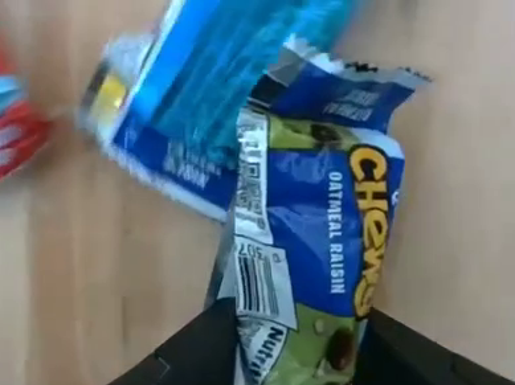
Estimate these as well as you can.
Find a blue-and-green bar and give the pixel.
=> (332,238)
